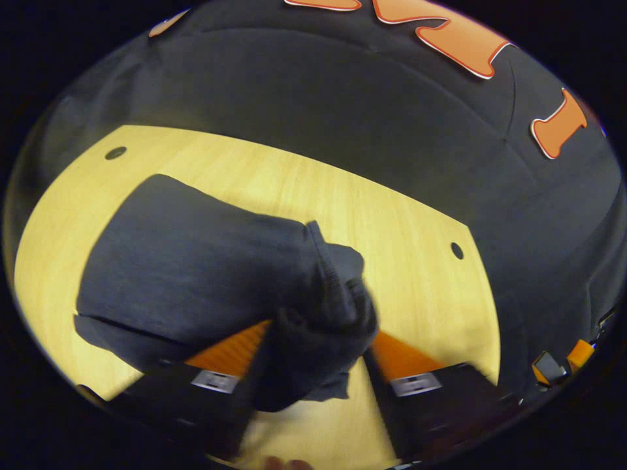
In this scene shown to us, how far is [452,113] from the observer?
270 mm

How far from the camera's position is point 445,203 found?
0.480 meters

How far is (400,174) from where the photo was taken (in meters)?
0.442

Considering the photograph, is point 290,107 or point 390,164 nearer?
point 290,107

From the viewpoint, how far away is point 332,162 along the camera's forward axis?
0.451 meters

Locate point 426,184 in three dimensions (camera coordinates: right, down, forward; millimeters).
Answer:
(275, -143, 446)

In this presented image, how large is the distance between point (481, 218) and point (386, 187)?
1.094ft

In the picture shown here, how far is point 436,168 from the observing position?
1.304ft

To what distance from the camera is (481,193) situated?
41.1cm

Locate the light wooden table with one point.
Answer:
(410,222)

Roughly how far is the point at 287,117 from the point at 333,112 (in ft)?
0.312

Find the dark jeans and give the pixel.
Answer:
(194, 267)

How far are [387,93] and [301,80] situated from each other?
6.25 inches

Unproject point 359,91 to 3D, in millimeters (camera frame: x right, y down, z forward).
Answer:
(81, -298, 288)

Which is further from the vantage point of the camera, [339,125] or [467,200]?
[467,200]

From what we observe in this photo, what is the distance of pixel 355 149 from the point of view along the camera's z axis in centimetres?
41.1

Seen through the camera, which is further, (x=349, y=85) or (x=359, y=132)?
(x=359, y=132)

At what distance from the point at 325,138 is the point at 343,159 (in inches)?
2.74

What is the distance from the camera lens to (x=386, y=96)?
0.934ft
